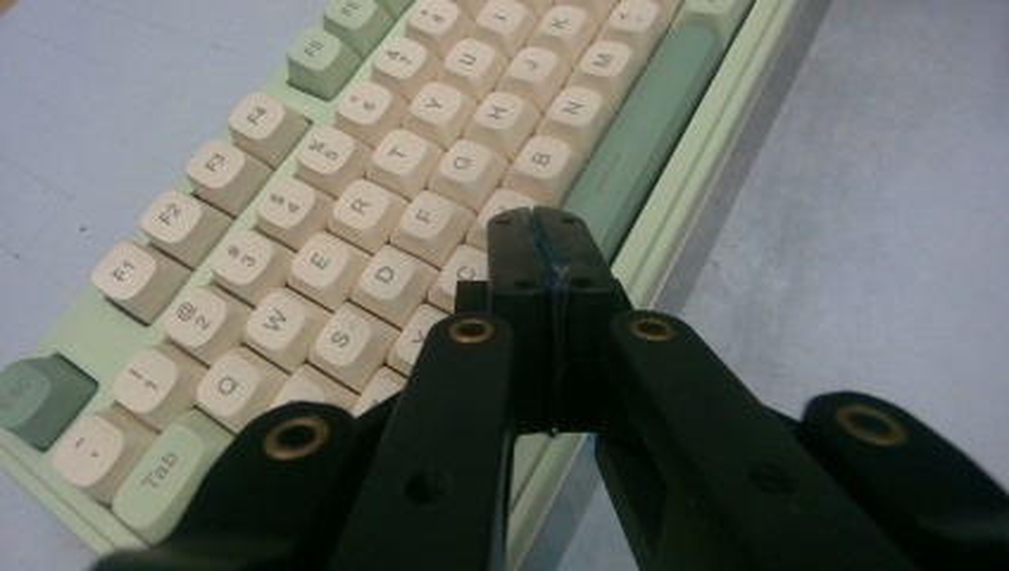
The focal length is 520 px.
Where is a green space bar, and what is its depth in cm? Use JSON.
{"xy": [624, 167], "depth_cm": 13.2}
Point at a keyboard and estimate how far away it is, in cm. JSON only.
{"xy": [443, 113], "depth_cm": 14.9}
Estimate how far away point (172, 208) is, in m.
0.144
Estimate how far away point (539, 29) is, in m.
0.157
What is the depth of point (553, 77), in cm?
15.0
